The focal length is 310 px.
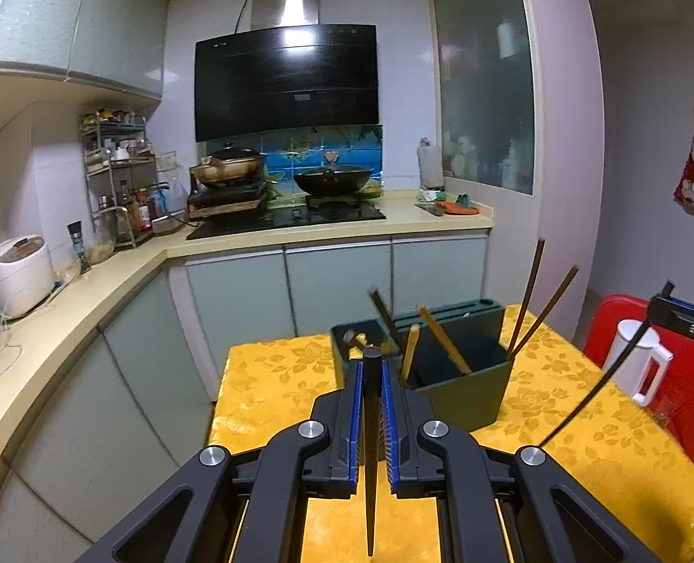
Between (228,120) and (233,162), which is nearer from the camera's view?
(233,162)

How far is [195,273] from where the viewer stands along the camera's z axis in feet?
3.338

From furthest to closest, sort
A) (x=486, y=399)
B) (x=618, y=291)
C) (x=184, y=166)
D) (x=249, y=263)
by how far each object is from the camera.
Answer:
(x=618, y=291)
(x=184, y=166)
(x=249, y=263)
(x=486, y=399)

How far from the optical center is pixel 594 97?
648 millimetres

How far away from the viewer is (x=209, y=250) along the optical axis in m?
0.992

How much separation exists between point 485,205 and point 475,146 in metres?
0.271

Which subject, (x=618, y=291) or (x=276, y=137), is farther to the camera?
(x=618, y=291)

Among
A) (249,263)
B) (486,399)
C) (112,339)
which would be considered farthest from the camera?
(249,263)

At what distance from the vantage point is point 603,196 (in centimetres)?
166.5

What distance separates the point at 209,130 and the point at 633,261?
2639 millimetres

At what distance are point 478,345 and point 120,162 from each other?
137.0cm

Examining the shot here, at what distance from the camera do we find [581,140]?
70.8cm

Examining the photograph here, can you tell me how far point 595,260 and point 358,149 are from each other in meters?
1.955

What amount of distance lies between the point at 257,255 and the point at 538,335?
85.9 cm

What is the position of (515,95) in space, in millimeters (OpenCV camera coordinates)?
(534, -616, 782)

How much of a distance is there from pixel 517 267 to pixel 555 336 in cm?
45.8

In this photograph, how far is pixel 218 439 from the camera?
37.7cm

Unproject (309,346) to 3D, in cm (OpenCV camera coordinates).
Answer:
(-7.3, 12.4, 58.9)

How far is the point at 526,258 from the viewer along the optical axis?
0.885 metres

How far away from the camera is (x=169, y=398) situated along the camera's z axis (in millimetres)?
872

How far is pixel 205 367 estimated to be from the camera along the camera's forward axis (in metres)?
1.177

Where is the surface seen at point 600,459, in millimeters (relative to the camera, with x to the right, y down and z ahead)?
(334, 236, 263)

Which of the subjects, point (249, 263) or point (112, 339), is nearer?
point (112, 339)
